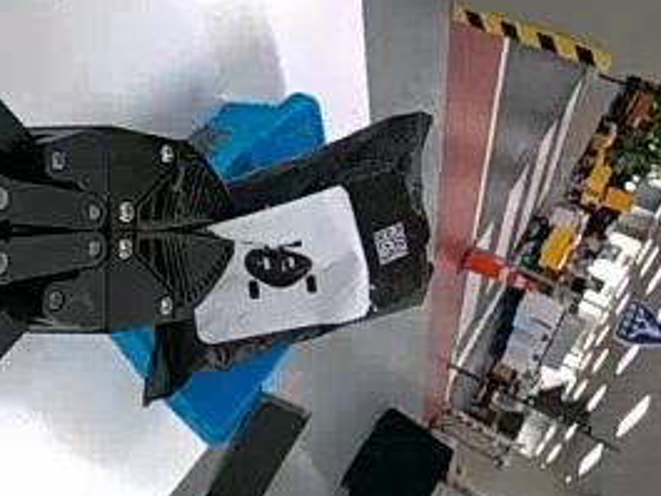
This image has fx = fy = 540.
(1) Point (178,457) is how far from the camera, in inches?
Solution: 26.7
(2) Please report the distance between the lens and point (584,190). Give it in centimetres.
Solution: 887.5
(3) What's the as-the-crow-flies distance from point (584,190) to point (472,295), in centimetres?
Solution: 414.8
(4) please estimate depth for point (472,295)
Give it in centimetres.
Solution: 619.2
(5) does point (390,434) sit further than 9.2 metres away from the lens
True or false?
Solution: false
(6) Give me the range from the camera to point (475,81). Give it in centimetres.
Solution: 329.5
